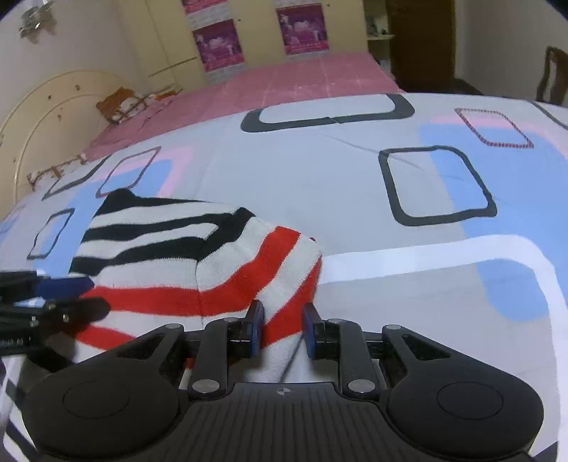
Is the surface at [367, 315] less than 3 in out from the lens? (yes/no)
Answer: No
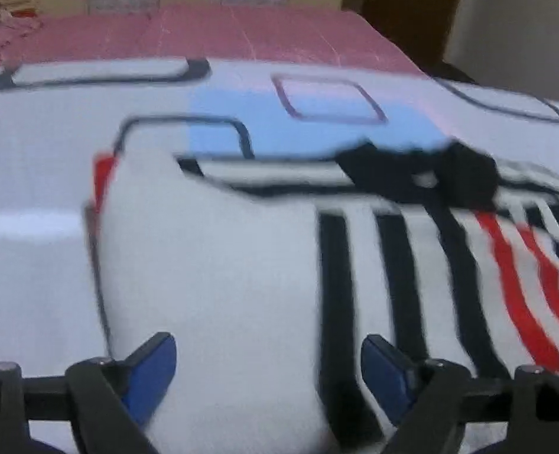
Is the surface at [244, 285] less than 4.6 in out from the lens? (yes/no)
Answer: No
